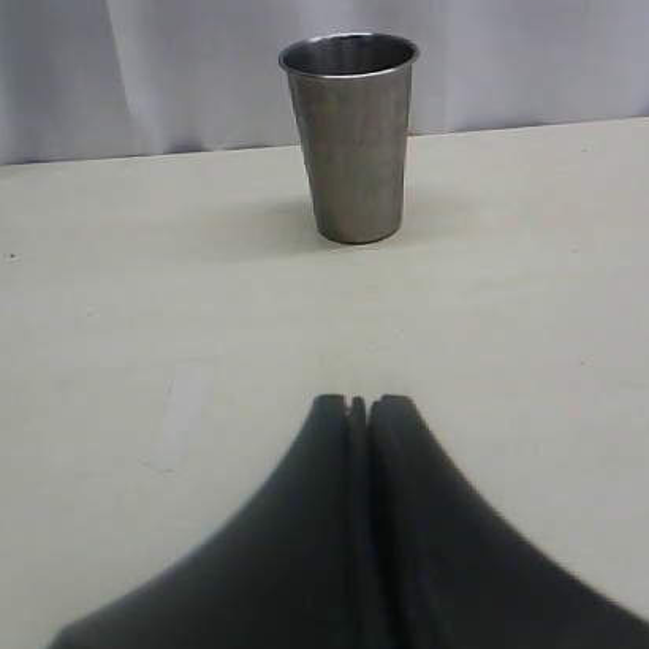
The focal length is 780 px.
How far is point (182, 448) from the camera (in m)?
0.369
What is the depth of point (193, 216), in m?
0.572
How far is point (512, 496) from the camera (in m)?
0.336
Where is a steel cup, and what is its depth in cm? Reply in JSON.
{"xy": [350, 136], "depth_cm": 47.5}
